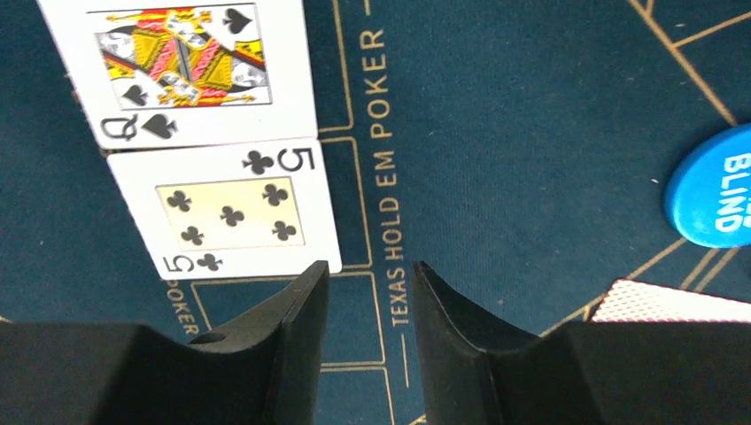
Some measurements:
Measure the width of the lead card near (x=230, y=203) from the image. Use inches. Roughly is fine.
3 inches
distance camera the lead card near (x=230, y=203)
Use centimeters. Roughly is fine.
16 centimeters
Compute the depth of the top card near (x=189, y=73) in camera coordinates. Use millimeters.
135 millimeters
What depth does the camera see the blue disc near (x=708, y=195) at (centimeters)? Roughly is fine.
14 centimeters
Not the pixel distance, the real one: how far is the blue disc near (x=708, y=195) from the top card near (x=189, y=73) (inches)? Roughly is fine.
8 inches
